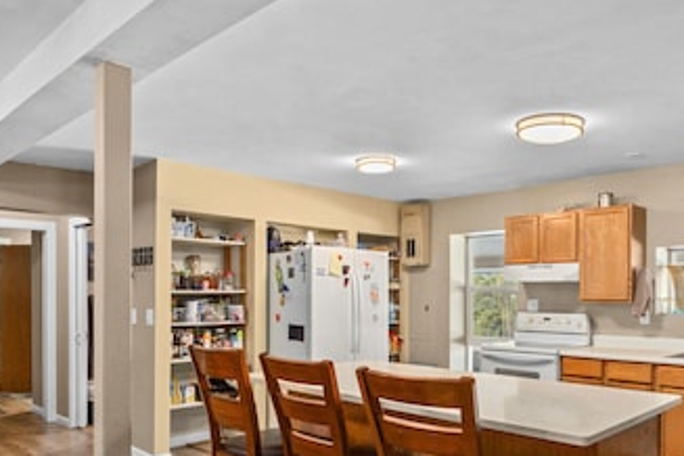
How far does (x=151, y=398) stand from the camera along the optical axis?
487 cm

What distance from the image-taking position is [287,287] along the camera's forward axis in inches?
213

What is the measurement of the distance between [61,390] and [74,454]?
5.61ft

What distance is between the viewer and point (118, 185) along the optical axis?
2.53 m

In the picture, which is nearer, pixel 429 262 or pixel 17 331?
pixel 429 262

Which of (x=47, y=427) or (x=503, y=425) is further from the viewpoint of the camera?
(x=47, y=427)

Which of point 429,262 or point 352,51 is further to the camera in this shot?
point 429,262

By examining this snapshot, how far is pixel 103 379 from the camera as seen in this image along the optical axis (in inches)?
94.3

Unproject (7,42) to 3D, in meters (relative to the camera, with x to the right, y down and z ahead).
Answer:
(-1.42, -0.78, 3.01)

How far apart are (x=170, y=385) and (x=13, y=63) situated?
284cm

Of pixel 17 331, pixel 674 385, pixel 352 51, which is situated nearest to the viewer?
pixel 352 51

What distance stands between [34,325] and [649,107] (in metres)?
7.05

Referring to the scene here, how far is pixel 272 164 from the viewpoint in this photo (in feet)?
16.8

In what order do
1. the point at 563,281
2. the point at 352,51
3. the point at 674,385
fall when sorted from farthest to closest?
the point at 563,281, the point at 674,385, the point at 352,51

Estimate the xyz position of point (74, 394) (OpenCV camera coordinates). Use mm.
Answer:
(-2730, 1773, 6551)

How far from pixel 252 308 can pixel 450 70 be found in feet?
10.5

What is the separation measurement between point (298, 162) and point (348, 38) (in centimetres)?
233

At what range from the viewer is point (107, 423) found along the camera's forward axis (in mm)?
2375

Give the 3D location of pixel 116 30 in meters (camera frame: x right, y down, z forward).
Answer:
(-0.74, -0.66, 2.31)

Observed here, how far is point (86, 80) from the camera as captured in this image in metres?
2.85

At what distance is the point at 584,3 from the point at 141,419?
14.5ft

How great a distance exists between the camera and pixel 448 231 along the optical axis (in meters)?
6.38

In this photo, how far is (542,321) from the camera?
526 cm
